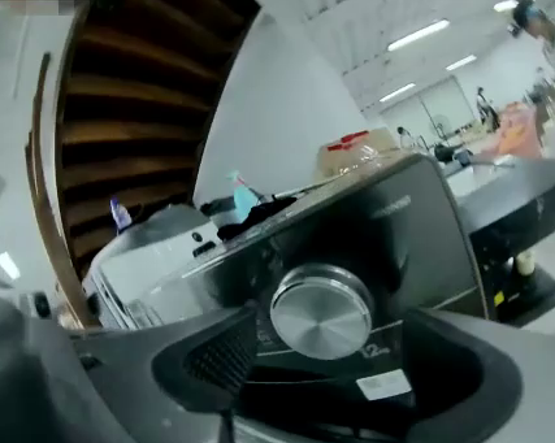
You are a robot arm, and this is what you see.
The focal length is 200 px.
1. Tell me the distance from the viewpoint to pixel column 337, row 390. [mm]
142
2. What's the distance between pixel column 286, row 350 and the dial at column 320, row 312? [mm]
70
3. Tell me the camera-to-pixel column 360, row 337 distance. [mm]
101
